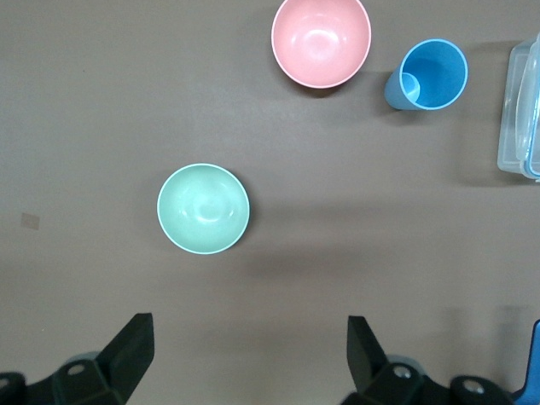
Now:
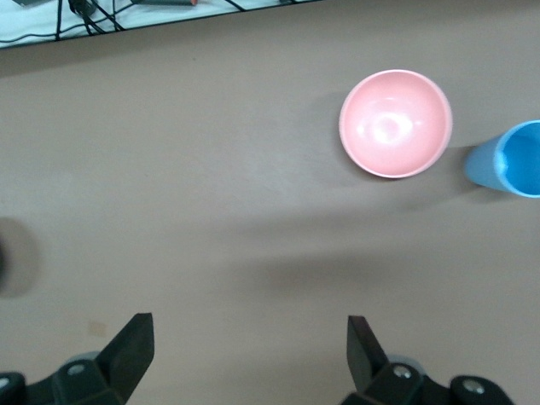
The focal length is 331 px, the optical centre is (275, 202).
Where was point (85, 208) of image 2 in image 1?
[21, 103]
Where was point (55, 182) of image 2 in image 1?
out of view
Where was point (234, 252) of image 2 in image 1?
[169, 155]
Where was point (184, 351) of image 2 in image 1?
[120, 247]
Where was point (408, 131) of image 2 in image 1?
[335, 48]
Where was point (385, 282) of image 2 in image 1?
[307, 190]
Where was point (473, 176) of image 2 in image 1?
[389, 94]
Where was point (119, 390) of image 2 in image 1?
on the gripper
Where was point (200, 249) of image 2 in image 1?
[137, 150]
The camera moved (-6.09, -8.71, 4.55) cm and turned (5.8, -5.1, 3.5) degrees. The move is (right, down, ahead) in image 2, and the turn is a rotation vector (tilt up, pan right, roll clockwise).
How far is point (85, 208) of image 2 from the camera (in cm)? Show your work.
Match in image 1: (21, 103)
Lens distortion: small
With the camera's turn undone = (21, 103) rotated by (-5.8, 5.1, -3.5) degrees = (66, 157)
Parallax in y = 157 - 208 = -51 px
Pixels from centre = 157 - 202 = -45 px
Depth = (focal length * move down - pixels from centre * move ahead) / parallax = (331 * (-8.71) - (-45) * 4.55) / (-51) = (-2883.01 - (-204.75)) / (-51) = -2678.26 / (-51) = 52.5 cm
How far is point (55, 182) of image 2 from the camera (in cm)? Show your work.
Match in image 1: out of view, so can't triangulate
Depth by eye: about 51.9 cm
